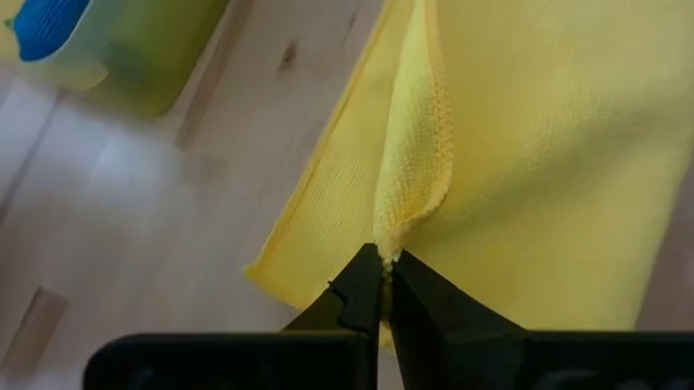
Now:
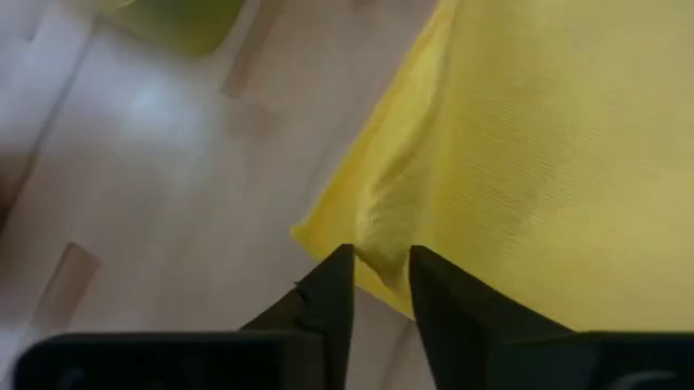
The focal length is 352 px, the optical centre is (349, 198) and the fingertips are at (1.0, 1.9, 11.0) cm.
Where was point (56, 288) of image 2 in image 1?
[25, 332]
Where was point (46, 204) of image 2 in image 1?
[14, 254]
